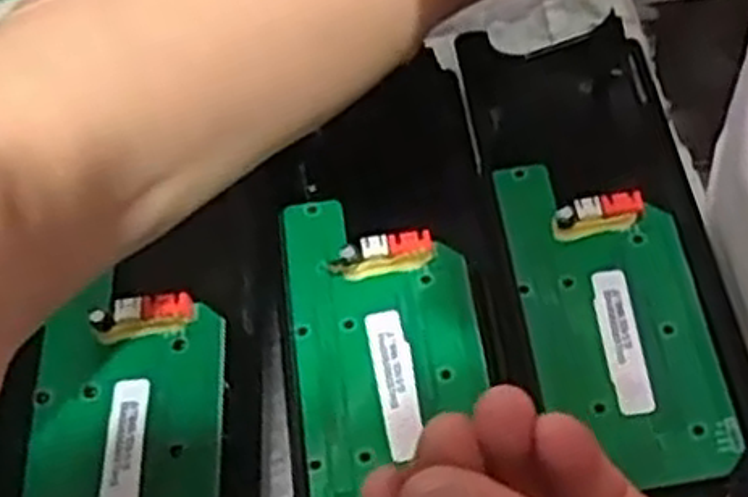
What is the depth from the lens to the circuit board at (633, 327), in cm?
30.9
